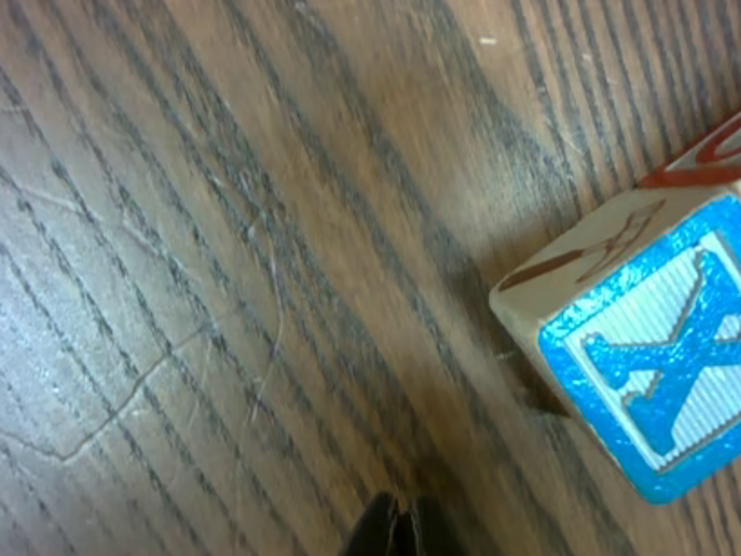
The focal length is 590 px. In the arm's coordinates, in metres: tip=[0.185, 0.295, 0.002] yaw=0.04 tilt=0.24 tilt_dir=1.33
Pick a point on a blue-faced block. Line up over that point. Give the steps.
Blue-faced block: at (689, 355)
Going straight down, the gripper lands at: (395, 490)
Error right in the picture ≈ 0.034 m
Error up in the picture ≈ 0.034 m
Picture right, in the arm's axes = (cos(yaw), sin(yaw)) = (cos(0.04), sin(0.04)) = (0.999, 0.040)
Picture up, in the arm's axes = (-sin(yaw), cos(yaw)) = (-0.040, 0.999)
Move = error right × picture right + error up × picture up = 0.034 × (0.999, 0.040) + 0.034 × (-0.040, 0.999) = (0.033, 0.035) m
Goal = tip + move = (0.185, 0.295) + (0.033, 0.035) = (0.218, 0.330) m
Length of the move = √(0.033² + 0.035²) = 0.048 m
Already lined up (within 0.02 m)? 0.048 ≥ 0.02, so no
